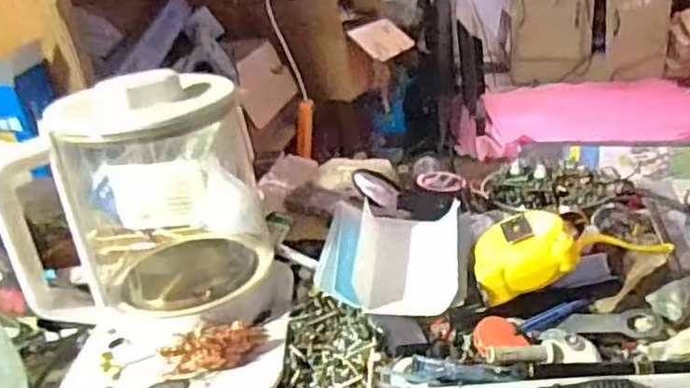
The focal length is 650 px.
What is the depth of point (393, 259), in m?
0.533
